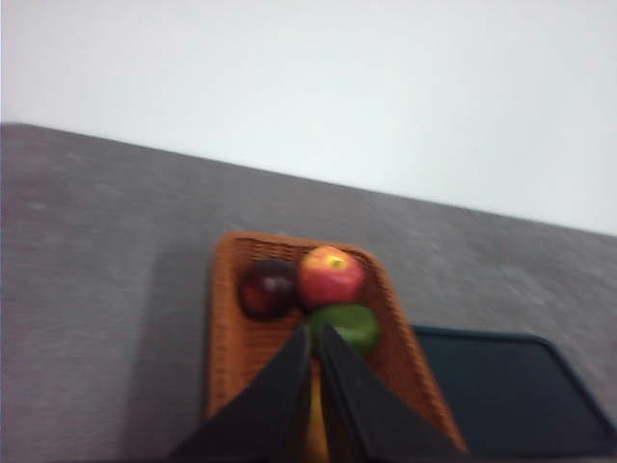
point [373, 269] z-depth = 51 cm
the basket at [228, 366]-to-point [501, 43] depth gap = 38 cm
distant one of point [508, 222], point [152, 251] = point [508, 222]
